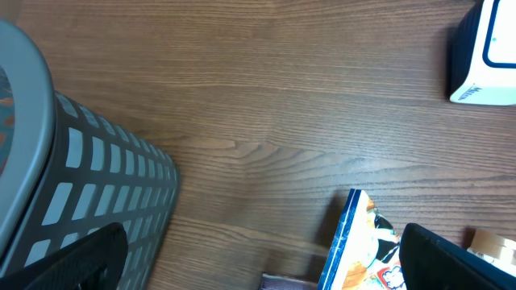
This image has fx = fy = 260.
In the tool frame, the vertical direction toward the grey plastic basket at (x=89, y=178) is down.
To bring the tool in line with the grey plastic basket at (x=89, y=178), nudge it left.
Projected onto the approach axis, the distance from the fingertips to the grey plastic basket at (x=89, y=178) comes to 8.4 centimeters.
